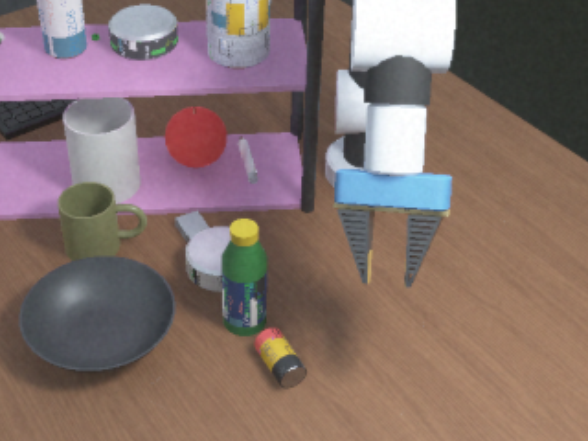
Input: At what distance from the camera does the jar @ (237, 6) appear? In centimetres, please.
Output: approximately 114 cm
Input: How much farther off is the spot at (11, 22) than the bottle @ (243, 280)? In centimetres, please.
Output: approximately 57 cm
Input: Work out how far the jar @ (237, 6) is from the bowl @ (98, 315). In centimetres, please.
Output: approximately 39 cm
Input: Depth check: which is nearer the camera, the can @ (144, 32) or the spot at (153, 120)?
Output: the can @ (144, 32)
